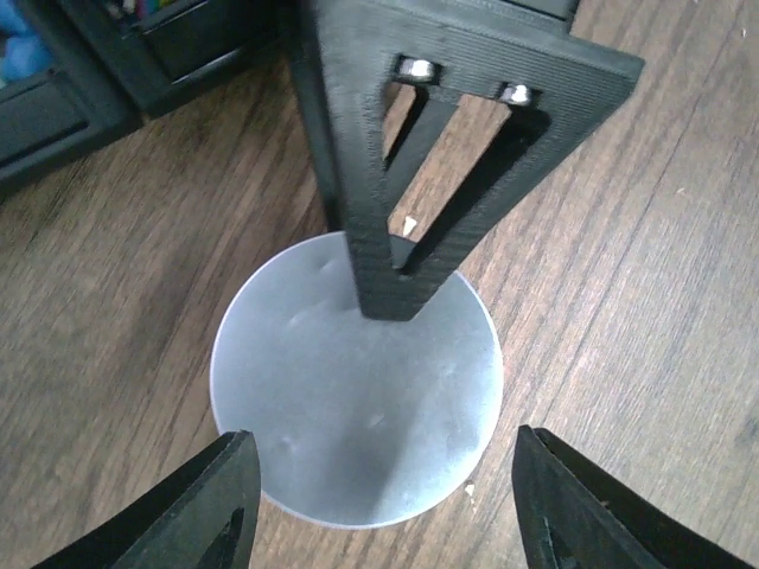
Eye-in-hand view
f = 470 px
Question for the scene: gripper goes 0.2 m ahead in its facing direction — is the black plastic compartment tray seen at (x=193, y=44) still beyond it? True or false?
False

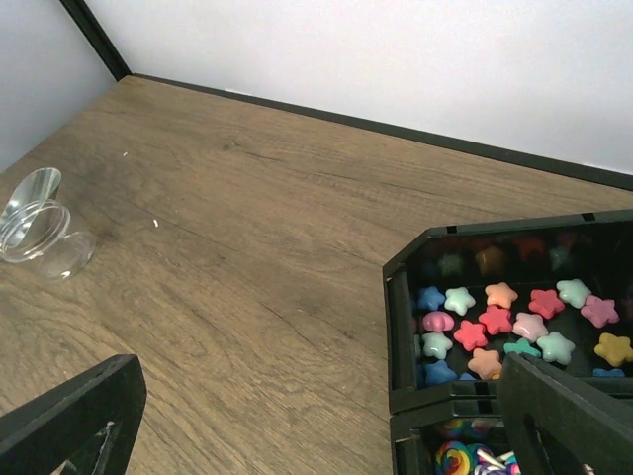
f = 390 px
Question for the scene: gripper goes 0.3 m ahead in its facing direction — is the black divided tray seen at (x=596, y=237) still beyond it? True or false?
False

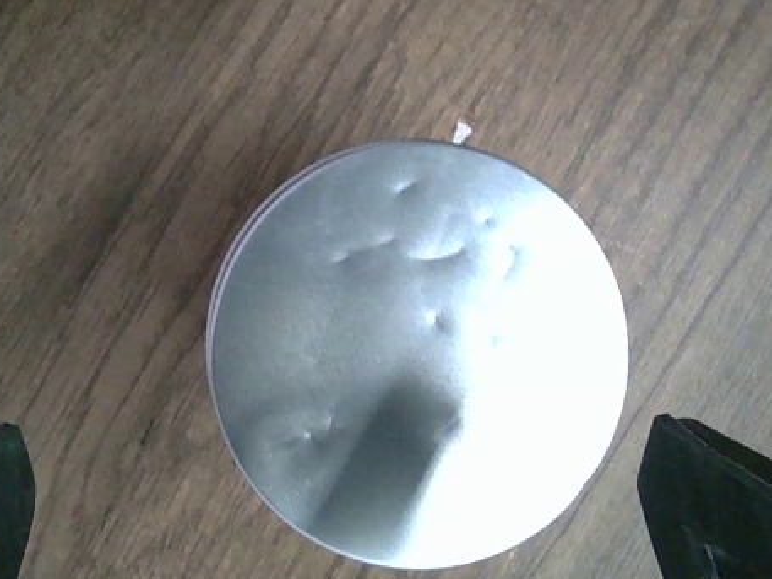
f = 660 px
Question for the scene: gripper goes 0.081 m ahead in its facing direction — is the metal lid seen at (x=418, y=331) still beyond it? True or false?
False

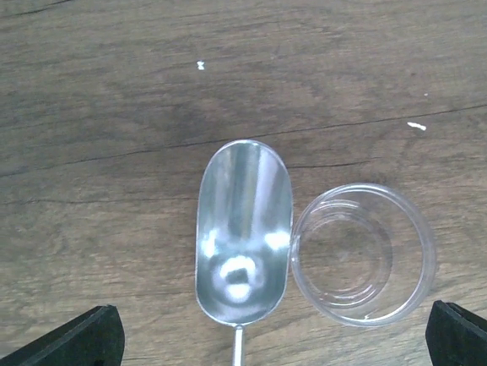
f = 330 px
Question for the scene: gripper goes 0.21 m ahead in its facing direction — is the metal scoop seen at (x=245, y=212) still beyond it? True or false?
False

